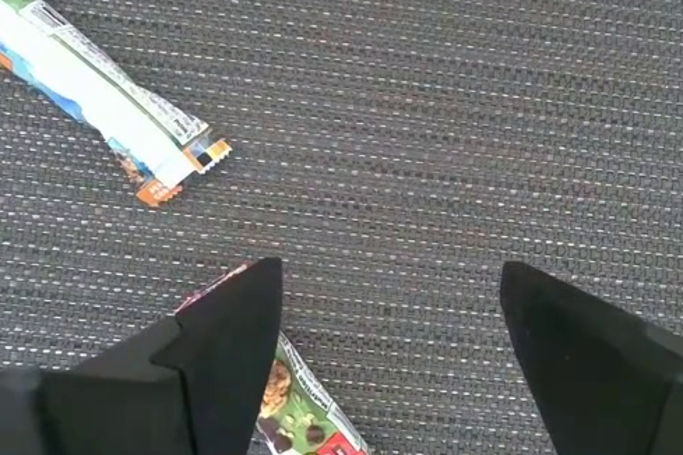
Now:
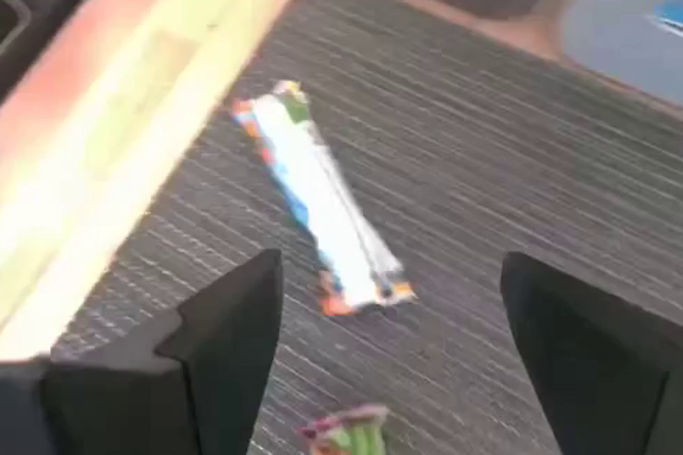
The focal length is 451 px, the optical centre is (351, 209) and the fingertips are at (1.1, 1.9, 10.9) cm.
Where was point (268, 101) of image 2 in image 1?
out of view
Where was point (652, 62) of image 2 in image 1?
out of view
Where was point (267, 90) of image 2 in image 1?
out of view
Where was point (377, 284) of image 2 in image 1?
[189, 155]
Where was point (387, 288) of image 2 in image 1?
[200, 153]
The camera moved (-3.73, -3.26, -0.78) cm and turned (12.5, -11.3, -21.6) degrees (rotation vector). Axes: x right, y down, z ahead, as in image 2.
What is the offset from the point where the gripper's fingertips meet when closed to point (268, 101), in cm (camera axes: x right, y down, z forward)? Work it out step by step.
Same point in image 1: out of view, so can't triangulate
Depth ~ 23.6 cm
Right of the camera = (x - centre x) * depth / focal length = (268 - 351) * 23.6 / 451 = -4.3 cm
Down from the camera = (y - centre y) * depth / focal length = (101 - 209) * 23.6 / 451 = -5.7 cm
Offset = (right, down, depth) - fingertips = (-4.3, -5.7, 23.6) - (1.1, 1.9, 10.9) = (-5.4, -7.6, 12.7) cm
Would the fingertips close on that exact spot? no
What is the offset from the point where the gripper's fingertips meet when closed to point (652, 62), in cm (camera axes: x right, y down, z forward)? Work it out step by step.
Same point in image 1: out of view, so can't triangulate
Depth ~ 21.1 cm
Right of the camera ~ 14.3 cm
Down from the camera ~ -7.0 cm
Offset = (right, down, depth) - fingertips = (14.3, -7.0, 21.1) - (1.1, 1.9, 10.9) = (13.2, -8.9, 10.2) cm
Would the fingertips close on that exact spot? no
